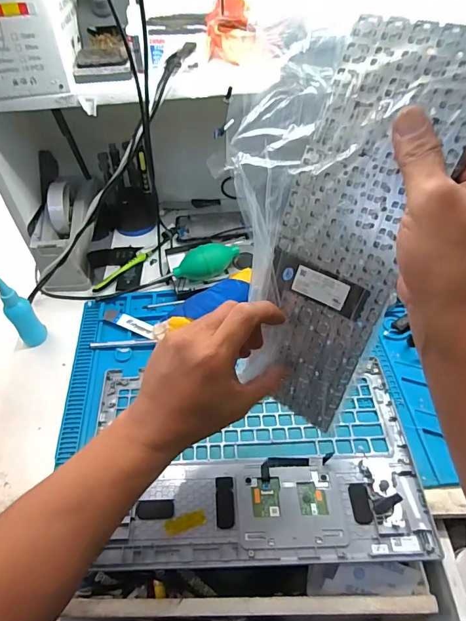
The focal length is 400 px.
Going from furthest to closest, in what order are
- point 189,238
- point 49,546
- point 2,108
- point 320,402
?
point 189,238 > point 2,108 > point 320,402 > point 49,546

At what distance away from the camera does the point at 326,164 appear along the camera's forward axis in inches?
12.18

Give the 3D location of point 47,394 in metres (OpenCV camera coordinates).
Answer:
(-0.243, 0.110, 0.500)

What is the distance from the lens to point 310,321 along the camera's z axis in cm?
34.8

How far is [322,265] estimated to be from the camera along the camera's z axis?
324 mm

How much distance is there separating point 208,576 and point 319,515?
142mm

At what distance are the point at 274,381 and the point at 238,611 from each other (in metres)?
0.23

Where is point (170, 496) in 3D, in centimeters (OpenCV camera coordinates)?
(-7.0, 20.5, 42.1)

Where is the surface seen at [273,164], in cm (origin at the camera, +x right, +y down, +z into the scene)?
(3.0, -11.1, 31.8)

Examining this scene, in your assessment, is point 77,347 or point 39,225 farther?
point 39,225

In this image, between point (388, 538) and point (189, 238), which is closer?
point (388, 538)

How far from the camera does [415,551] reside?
15.25 inches

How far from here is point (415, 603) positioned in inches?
14.98

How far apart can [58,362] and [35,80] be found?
1.149 ft

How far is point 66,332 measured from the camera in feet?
1.92

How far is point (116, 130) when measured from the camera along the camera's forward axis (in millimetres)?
660

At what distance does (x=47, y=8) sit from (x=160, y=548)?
1.877 ft

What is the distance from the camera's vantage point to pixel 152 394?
31.5 cm

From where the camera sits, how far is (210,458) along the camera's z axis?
17.86 inches

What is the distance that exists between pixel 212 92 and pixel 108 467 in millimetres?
433

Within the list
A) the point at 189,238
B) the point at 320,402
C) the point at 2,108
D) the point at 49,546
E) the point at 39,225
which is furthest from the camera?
the point at 189,238

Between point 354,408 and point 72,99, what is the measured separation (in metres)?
0.50
